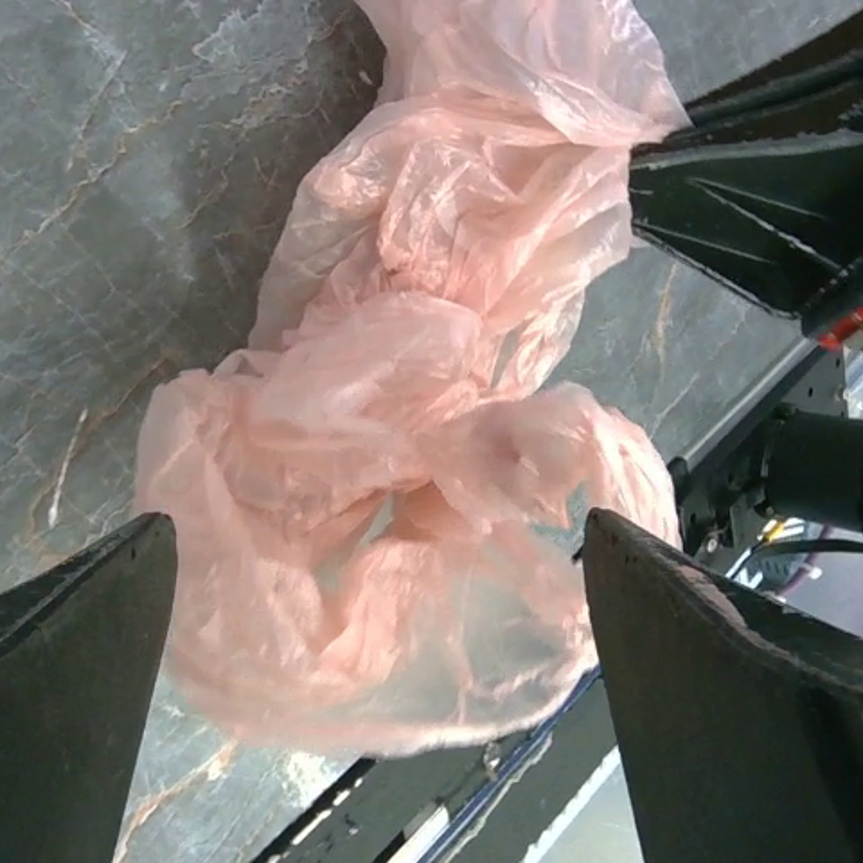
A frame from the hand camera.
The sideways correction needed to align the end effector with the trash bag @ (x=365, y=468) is 0.2 cm left.
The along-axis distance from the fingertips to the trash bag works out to 1.8 cm.
